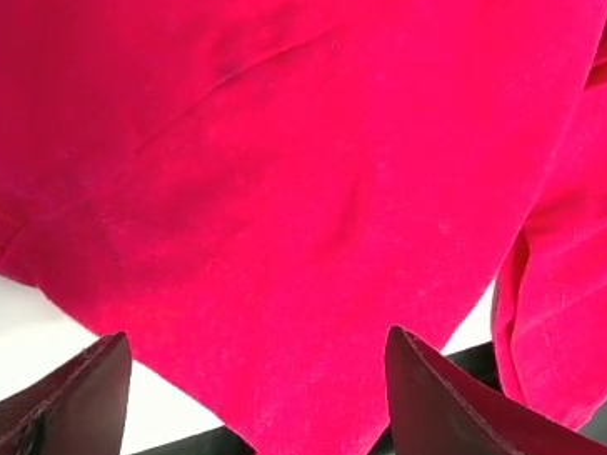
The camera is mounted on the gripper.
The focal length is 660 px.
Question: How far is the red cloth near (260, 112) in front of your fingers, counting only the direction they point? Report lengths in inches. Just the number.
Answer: 1.9

